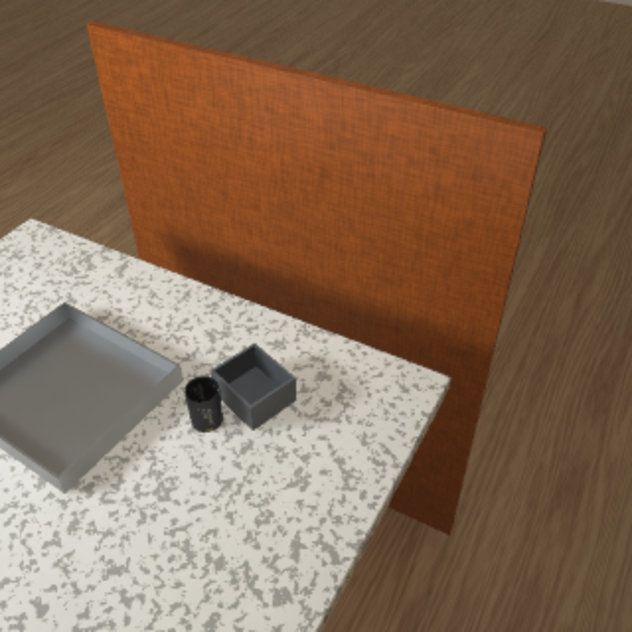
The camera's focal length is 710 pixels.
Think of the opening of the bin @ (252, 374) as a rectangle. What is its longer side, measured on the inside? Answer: About 8.6 centimetres
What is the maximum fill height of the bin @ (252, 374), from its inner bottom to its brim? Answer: About 4.7 centimetres
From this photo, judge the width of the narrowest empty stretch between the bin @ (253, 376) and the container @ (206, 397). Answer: About 1.2 centimetres
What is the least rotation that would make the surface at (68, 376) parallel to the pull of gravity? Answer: About 90 deg
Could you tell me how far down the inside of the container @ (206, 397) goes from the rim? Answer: About 6.4 centimetres
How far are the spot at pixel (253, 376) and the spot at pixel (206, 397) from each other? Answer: About 8.7 centimetres
